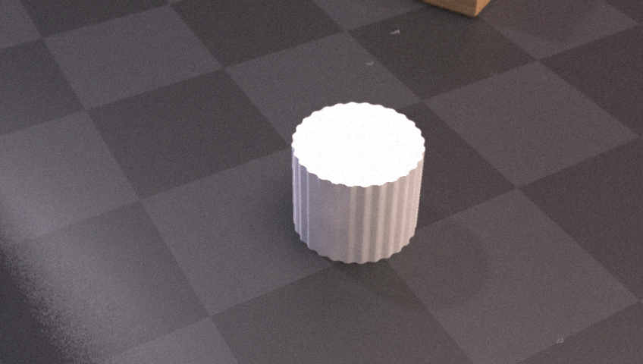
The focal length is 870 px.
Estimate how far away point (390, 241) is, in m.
0.225
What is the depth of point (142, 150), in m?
0.261
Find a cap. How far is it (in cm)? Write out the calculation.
Location: (356, 181)
Opposite edges: (358, 104), (358, 262)
Size in the image = 262 - 104 = 158 px
True size ≈ 4.2 cm
Depth = focal length × true size / size in the image = 870 × 4.2 / 158 = 23.1 cm
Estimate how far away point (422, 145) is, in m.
0.221
